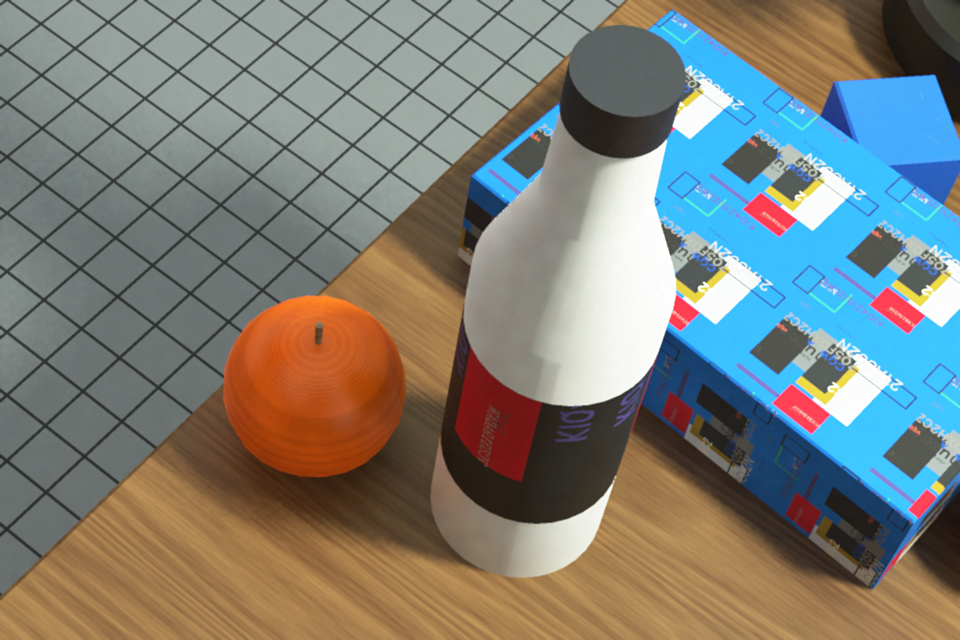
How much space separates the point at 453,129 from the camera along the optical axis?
157.8cm

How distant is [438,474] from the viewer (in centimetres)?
67.5

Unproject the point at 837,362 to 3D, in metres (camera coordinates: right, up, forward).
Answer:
(0.121, -0.014, 0.686)

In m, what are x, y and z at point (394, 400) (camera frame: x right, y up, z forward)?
(-0.028, -0.027, 0.672)

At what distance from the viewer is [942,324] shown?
2.294ft

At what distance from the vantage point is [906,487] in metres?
0.662

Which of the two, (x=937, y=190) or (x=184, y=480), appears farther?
(x=937, y=190)

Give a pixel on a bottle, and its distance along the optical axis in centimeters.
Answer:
(563, 320), 56.2 centimeters

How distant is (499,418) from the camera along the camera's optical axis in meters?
0.607

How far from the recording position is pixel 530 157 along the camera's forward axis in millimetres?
720

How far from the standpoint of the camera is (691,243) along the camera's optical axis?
2.319ft

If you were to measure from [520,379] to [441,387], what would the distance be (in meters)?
0.142

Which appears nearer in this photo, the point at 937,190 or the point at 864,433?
the point at 864,433

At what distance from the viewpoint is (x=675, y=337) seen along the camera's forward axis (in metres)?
0.686

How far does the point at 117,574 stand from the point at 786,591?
22.7 cm

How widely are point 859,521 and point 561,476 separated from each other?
0.115m

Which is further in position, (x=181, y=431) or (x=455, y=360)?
(x=181, y=431)

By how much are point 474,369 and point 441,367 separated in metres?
0.127
